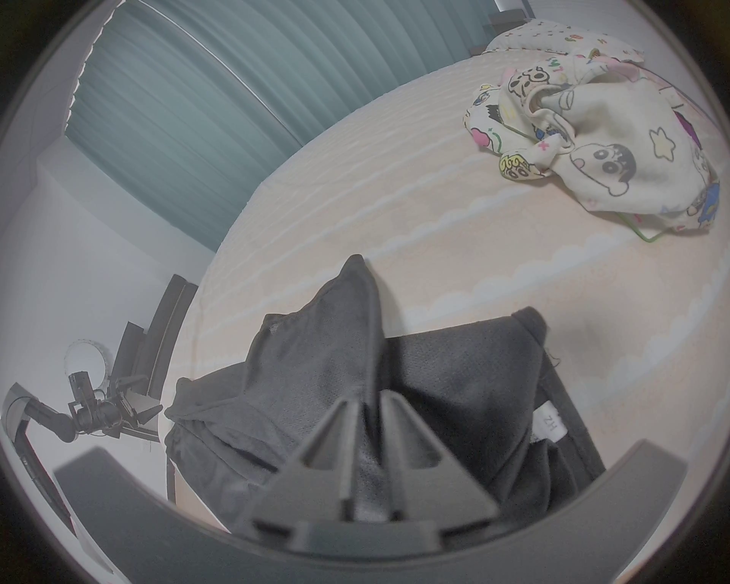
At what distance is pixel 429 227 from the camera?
0.535 ft

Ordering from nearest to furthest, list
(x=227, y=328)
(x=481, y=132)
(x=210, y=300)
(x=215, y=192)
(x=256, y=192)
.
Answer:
1. (x=481, y=132)
2. (x=227, y=328)
3. (x=210, y=300)
4. (x=256, y=192)
5. (x=215, y=192)

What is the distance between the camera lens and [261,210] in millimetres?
600

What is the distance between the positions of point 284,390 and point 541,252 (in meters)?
0.233

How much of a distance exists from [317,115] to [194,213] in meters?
1.588

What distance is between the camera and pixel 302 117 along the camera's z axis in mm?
1027

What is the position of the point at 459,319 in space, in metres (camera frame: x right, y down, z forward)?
(0.059, 0.017, 0.115)

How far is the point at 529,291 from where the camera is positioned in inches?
3.86

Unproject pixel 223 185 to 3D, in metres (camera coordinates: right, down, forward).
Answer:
(-1.259, -0.955, 1.396)

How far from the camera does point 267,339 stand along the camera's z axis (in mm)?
206

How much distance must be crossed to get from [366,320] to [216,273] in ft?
2.075

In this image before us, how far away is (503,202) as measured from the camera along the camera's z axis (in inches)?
5.24

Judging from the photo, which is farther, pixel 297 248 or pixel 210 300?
pixel 210 300

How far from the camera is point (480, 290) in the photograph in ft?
0.381

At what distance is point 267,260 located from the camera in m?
0.325

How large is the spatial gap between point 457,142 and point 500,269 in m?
0.201

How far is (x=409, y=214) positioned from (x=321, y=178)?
11.83 inches

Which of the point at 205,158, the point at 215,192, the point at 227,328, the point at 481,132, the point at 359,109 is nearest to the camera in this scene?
the point at 481,132

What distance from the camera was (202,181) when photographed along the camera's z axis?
1.311 metres

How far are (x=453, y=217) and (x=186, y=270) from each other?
2.526m

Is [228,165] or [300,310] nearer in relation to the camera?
[300,310]

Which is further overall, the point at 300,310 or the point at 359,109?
the point at 359,109

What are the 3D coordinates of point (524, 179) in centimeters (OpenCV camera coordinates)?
(13.7, -9.6, 12.5)
